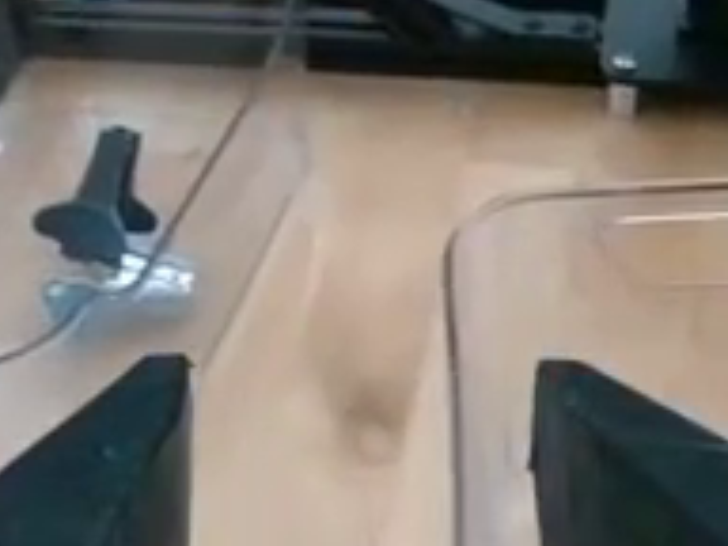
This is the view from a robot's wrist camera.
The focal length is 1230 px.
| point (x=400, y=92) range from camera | 569mm. |
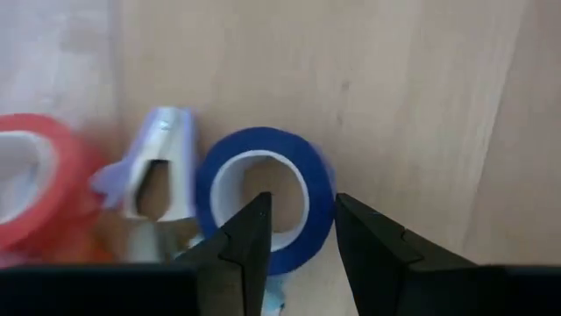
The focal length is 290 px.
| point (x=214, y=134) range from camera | 147mm. |
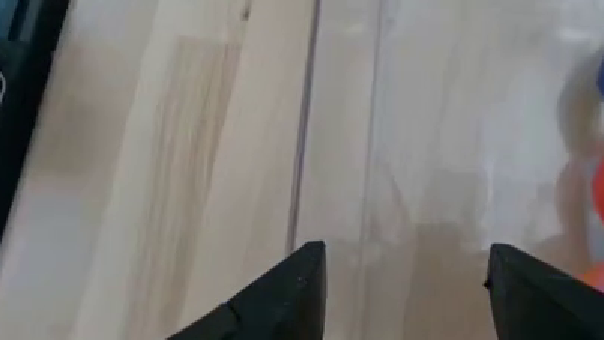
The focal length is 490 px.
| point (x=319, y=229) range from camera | 206mm. |
